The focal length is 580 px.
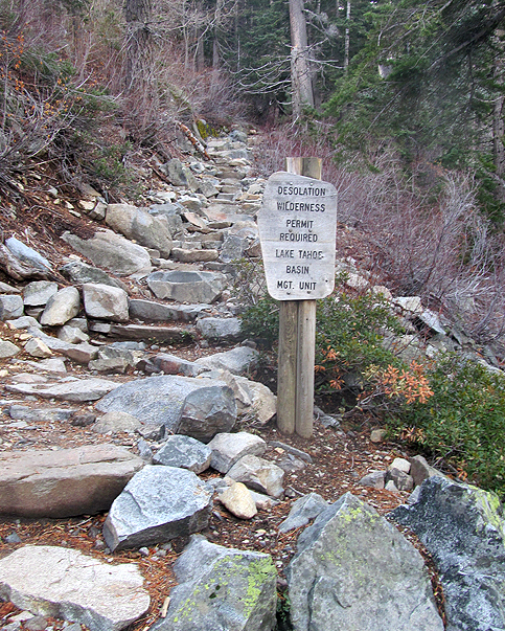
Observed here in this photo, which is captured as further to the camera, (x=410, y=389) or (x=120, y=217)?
(x=120, y=217)

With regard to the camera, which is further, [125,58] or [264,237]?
[125,58]

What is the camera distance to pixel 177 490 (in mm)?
2886

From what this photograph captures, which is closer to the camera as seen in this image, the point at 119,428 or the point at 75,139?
the point at 119,428

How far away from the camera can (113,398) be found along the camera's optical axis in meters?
4.13

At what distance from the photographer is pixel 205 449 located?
3438 millimetres

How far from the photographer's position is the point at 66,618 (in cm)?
216

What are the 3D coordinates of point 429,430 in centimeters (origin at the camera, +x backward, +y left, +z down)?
(-409, -124, 80)

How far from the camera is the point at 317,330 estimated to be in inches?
185

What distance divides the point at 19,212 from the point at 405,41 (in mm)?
6339

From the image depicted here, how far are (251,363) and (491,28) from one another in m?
6.68

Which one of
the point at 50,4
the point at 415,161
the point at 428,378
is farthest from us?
the point at 415,161

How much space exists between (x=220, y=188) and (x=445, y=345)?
7193mm

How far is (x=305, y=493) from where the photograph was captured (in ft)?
11.5

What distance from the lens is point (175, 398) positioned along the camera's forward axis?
13.1 feet

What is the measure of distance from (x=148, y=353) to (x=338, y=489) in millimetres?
2670

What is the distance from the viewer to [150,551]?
106 inches

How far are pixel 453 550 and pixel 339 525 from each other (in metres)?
0.61

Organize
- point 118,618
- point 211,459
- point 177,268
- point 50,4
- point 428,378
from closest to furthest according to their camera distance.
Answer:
point 118,618
point 211,459
point 428,378
point 177,268
point 50,4

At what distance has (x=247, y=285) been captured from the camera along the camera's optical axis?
19.1 ft

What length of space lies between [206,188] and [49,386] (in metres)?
8.38

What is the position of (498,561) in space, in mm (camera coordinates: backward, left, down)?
(-2781, -1166, 1166)

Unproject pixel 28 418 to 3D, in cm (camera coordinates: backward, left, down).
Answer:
(-372, 144, 66)
